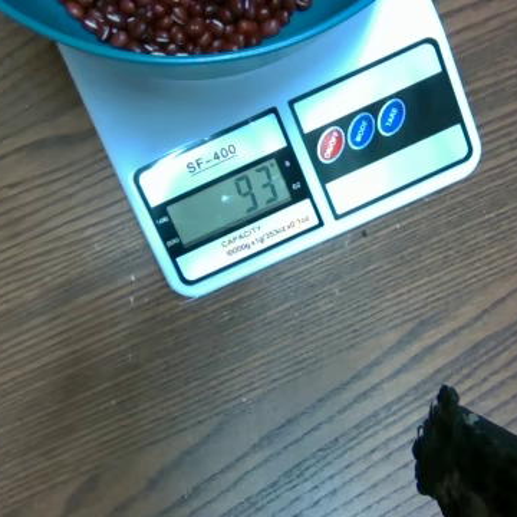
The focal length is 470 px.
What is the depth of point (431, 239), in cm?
22.3
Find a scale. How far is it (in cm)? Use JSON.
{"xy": [264, 157], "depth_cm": 20.2}
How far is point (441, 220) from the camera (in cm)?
22.2
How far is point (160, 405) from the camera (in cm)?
22.8
